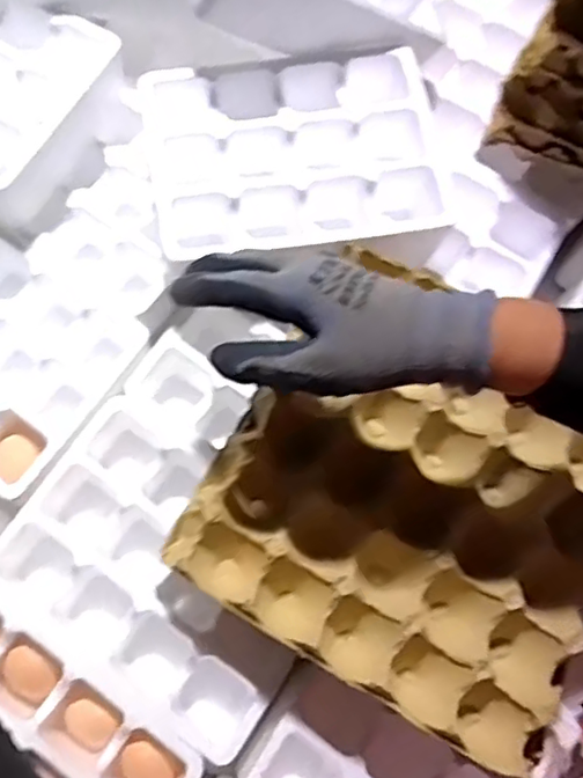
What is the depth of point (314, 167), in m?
0.58
